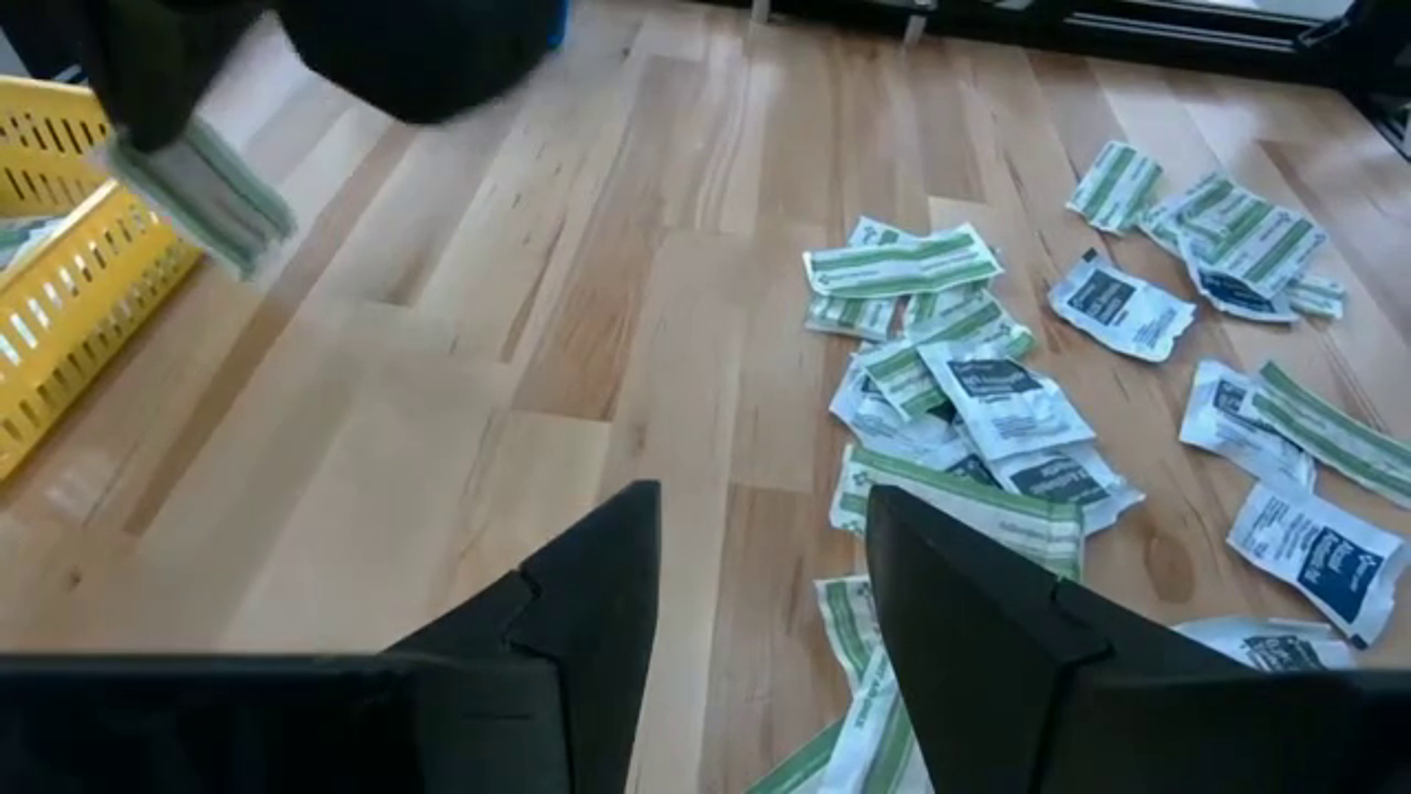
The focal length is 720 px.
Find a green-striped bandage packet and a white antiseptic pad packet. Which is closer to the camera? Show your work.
Green-striped bandage packet: pixel (1114, 190), depth ≈ 38.9 cm
White antiseptic pad packet: pixel (1125, 309), depth ≈ 32.4 cm
Comparison: 32.4 < 38.9
Answer: white antiseptic pad packet
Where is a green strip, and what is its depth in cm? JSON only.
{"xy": [810, 762], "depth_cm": 19.3}
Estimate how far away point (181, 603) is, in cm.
20.6
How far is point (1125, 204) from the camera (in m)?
0.382
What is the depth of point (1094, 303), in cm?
32.5
